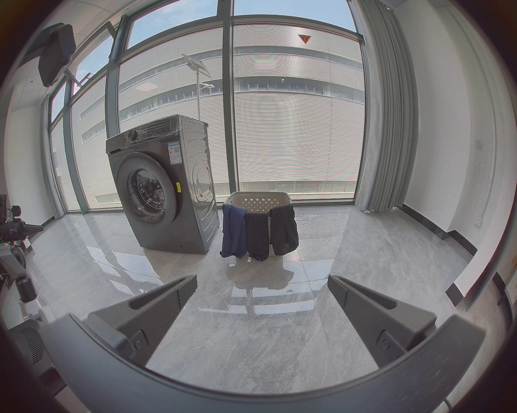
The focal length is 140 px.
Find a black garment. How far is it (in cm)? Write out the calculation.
Position in the image: (257, 234)
Edges: (246, 237), (268, 235)
Span in pixels = sqrt((268 - 246)**2 + (237 - 235)**2) = 22 px
Physical span ~ 12.1 cm
Depth = focal length * physical span / span in pixels = 140 * 12.1 / 22 = 77.0 cm
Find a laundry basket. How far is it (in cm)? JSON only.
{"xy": [254, 201], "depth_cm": 95.8}
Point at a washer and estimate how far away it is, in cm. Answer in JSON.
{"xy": [160, 159], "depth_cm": 59.6}
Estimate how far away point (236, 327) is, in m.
0.470
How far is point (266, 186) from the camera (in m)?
1.503
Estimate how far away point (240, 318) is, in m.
0.506
